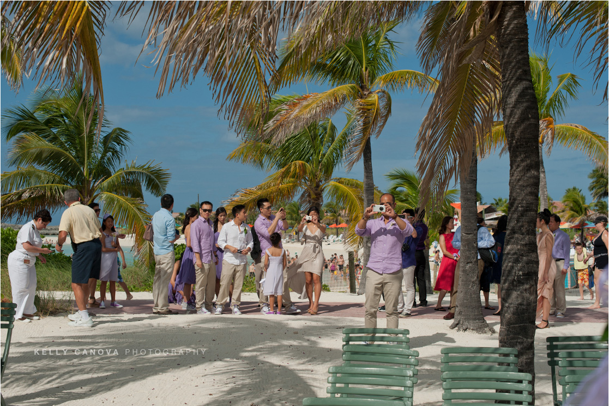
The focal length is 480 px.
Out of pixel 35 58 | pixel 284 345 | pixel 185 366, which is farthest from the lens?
pixel 284 345

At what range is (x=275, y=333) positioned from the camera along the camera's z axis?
730cm

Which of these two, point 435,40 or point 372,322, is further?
point 435,40

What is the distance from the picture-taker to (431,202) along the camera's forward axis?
6781mm

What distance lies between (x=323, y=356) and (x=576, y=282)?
15.5m

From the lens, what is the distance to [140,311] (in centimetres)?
909

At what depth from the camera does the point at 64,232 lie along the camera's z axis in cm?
730

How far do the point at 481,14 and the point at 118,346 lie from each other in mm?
6374

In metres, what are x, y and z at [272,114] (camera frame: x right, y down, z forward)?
(-1.17, -3.20, 17.31)

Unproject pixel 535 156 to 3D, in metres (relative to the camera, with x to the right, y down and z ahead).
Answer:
(2.07, -0.42, 4.26)

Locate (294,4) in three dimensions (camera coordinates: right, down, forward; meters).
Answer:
(-0.10, -1.94, 4.66)

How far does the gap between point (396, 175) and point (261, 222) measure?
1293 cm

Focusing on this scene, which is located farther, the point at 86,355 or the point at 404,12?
the point at 404,12

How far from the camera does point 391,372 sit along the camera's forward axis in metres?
3.42

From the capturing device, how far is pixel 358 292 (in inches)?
545

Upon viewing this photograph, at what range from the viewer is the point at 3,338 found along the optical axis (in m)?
6.35

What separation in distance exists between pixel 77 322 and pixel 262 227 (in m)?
3.58

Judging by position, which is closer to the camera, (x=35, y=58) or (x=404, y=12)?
(x=35, y=58)

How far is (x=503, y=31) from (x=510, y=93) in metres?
0.64

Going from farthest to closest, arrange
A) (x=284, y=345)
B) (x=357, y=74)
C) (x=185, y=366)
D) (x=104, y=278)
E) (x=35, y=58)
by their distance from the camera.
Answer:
(x=357, y=74)
(x=104, y=278)
(x=284, y=345)
(x=185, y=366)
(x=35, y=58)

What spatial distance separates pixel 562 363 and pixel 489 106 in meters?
3.83

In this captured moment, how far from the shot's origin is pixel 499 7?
4.87 metres

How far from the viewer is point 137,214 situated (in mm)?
13961
